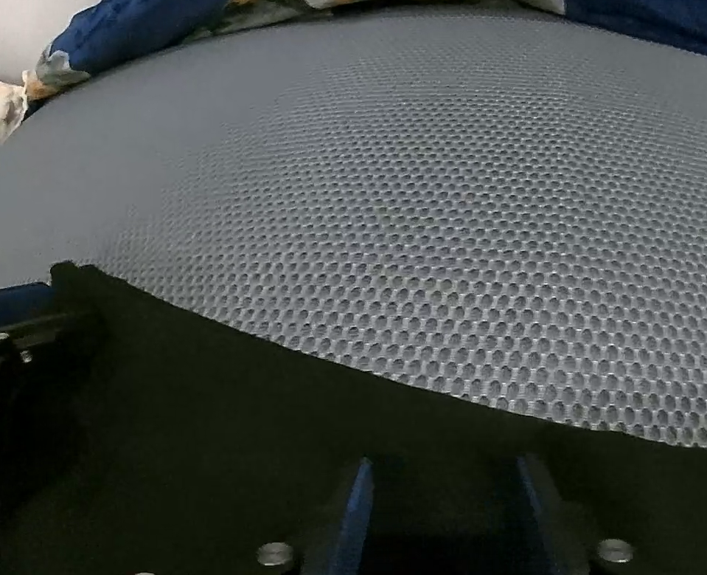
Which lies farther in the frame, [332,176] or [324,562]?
[332,176]

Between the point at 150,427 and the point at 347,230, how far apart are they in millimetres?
111

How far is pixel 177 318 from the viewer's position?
0.575 ft

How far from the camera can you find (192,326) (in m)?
0.17

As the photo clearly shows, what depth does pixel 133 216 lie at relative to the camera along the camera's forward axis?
9.43 inches

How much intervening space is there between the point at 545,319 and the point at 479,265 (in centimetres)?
3.4

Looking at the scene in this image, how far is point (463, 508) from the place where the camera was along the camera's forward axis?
113 millimetres

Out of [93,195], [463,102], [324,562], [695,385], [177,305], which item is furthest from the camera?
[93,195]

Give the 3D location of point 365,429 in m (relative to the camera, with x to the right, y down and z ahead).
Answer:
(0.003, 0.043, 0.134)

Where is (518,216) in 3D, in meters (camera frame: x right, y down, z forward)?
(0.067, -0.030, 0.176)

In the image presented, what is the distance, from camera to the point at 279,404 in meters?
0.14

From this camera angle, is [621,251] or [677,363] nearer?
[677,363]

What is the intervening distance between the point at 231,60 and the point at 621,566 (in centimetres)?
41.5

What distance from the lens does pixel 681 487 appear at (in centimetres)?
9.8

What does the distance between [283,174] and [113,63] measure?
419mm

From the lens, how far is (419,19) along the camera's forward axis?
1.074 ft

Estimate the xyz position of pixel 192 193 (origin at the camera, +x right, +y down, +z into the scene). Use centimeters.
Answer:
(-9.0, -5.3, 23.5)

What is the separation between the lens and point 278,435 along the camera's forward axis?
5.45 inches

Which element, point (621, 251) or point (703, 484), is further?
point (621, 251)

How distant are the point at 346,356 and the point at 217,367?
0.157 feet

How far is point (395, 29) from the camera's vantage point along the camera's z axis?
12.65 inches

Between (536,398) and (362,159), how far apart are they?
14.2 centimetres

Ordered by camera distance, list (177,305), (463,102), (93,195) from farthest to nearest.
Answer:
1. (93,195)
2. (463,102)
3. (177,305)
